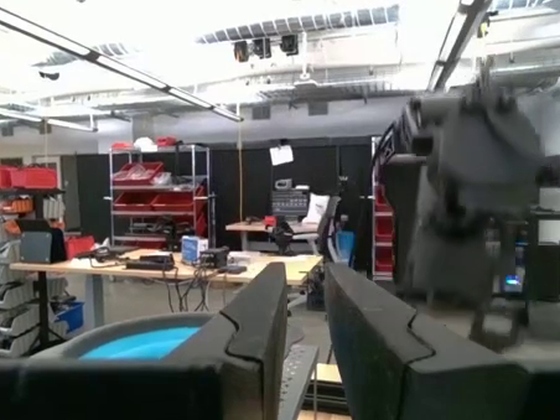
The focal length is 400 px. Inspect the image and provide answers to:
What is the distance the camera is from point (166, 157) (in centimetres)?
481.7

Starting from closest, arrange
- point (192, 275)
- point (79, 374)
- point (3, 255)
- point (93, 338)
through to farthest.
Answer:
point (79, 374), point (93, 338), point (192, 275), point (3, 255)

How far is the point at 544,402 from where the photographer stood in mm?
35

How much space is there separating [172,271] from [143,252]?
0.483 m

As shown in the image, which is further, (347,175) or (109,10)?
(347,175)

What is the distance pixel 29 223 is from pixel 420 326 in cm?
285.6

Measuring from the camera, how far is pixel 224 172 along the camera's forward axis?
4.672 metres

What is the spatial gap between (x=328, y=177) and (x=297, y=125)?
0.867m

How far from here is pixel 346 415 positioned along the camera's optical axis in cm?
64.6

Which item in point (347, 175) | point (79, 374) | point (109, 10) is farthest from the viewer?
point (347, 175)

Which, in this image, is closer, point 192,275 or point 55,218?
point 192,275

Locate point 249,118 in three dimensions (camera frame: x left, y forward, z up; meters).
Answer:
(0.383, 5.002, 1.141)

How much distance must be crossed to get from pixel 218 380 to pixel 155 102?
531.4 cm

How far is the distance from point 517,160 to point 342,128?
4.741 meters

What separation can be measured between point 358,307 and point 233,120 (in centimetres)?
513.8

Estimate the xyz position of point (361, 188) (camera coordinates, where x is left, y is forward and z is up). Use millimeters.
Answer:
(-872, 4363, 228)

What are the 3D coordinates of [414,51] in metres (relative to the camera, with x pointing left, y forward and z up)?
(-1.261, 3.799, 1.492)

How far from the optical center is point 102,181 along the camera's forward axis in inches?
190.32

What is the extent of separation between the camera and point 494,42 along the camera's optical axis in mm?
3703

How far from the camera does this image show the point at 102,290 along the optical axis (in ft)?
8.738

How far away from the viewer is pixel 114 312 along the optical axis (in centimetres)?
349.4

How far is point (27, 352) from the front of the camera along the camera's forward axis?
2603 millimetres
